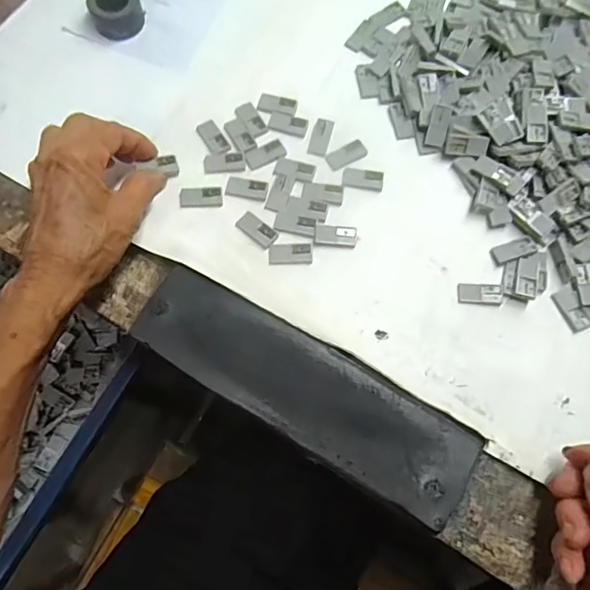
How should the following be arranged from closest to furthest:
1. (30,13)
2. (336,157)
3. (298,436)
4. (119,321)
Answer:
(298,436) < (119,321) < (336,157) < (30,13)

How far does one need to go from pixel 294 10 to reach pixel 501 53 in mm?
164

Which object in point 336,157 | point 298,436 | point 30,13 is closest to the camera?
point 298,436

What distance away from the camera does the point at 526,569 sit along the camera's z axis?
0.275 m

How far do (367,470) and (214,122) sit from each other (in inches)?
10.15

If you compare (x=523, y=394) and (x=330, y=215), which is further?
(x=330, y=215)

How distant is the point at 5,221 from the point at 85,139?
0.102 meters

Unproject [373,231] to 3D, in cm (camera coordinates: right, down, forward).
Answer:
(5.3, -4.3, 33.2)

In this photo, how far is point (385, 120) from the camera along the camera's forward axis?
0.363 metres

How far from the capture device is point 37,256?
26.1cm

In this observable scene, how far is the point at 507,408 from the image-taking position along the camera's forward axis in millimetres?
299

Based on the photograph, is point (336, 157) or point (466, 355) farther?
point (336, 157)

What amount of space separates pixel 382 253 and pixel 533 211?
108mm

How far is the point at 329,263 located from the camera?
0.325 metres

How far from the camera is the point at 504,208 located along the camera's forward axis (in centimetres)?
33.9

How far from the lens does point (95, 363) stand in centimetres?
45.4

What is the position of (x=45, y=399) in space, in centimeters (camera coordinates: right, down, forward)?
(-22.2, 9.3, 43.4)

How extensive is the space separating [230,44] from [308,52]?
6.1cm

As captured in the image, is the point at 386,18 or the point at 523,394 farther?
the point at 386,18

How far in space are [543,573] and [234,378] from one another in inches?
8.16

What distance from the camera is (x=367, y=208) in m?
0.339

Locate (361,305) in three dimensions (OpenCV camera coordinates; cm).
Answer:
(4.3, 0.7, 31.6)

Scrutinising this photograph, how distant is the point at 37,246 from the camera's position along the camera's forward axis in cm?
26.1
